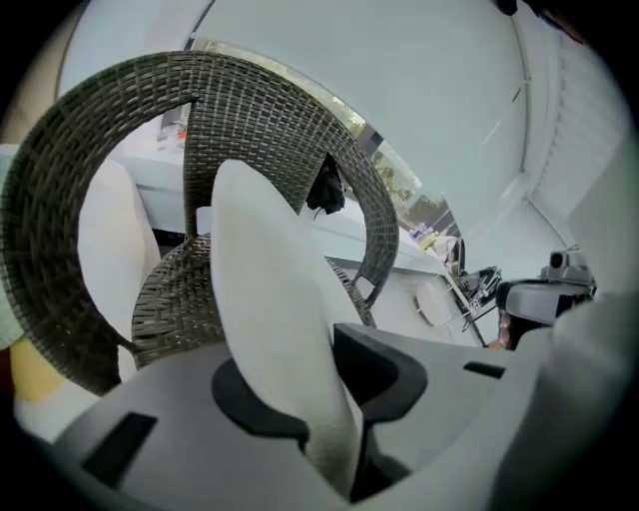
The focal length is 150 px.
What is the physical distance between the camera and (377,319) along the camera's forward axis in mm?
921

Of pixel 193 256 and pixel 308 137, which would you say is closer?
pixel 193 256

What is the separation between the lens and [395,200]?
1.344m

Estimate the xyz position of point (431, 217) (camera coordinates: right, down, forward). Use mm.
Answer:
(1435, -475, 1638)

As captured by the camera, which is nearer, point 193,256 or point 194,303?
point 194,303

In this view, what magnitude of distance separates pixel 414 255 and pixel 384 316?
727 mm

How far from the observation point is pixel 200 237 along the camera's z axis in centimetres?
25.0

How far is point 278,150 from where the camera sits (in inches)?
10.00

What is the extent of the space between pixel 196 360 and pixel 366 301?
13.35 inches

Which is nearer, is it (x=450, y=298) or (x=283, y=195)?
(x=283, y=195)

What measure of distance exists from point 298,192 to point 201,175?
0.660ft

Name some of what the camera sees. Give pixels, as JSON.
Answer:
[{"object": "cushion", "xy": [269, 298]}]

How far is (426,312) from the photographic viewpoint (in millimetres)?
1193

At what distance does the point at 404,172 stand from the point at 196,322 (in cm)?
151.6

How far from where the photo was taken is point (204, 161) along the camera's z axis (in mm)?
182

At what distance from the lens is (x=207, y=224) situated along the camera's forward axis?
0.900ft

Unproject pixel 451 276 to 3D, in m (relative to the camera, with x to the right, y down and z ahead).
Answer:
(1.137, 0.197, 1.044)

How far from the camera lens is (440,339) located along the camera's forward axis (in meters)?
1.184
